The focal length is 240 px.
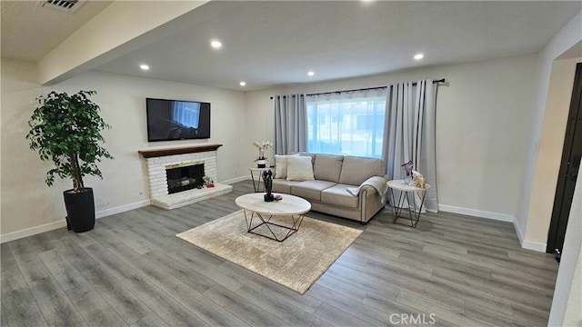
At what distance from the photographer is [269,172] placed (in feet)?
10.8

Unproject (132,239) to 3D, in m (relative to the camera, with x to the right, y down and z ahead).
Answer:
(-2.09, 1.00, 3.15)

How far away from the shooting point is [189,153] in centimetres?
513

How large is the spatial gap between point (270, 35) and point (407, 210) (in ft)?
11.5

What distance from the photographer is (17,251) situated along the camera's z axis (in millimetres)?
2916

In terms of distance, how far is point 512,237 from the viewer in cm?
305

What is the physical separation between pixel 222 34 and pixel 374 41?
5.30 feet

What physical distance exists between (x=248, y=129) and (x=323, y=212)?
140 inches

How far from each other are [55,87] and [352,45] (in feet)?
13.9

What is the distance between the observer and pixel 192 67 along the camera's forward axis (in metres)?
3.71

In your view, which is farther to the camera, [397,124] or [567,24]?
[397,124]

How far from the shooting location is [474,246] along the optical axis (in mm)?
2854

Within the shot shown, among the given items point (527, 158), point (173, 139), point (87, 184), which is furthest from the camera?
point (173, 139)

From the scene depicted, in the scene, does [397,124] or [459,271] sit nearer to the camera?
[459,271]

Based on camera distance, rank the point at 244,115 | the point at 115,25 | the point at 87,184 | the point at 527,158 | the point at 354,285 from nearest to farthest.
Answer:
the point at 115,25, the point at 354,285, the point at 527,158, the point at 87,184, the point at 244,115

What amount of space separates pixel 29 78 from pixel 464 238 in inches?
242

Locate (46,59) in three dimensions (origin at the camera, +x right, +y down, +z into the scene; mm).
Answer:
(-3103, -1323, 3039)

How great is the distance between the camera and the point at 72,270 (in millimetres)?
2494

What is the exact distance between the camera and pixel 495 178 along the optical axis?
3.57m

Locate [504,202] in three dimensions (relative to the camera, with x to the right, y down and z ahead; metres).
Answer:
(3.17, 0.58, 3.56)

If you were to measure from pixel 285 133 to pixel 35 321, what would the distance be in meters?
4.58

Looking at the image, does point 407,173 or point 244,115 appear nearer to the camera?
point 407,173

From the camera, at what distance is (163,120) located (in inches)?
185
